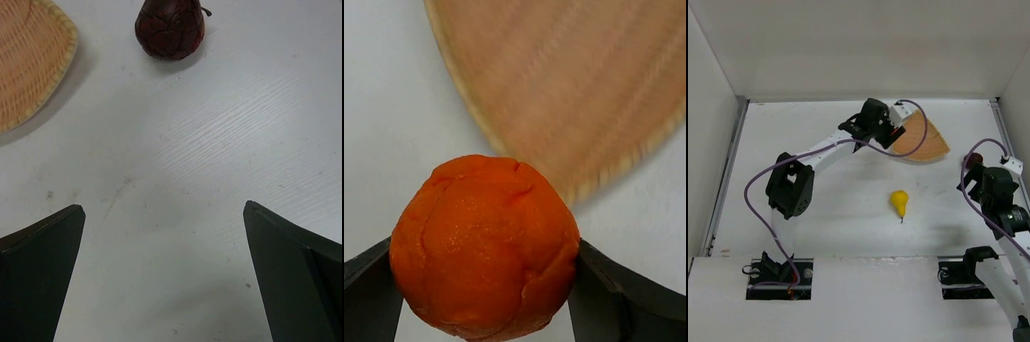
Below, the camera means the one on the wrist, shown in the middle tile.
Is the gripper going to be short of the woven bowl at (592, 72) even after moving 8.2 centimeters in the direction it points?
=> yes
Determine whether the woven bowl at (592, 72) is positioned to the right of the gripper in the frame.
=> yes
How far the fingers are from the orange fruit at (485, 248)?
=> It measures 5.0 centimeters.
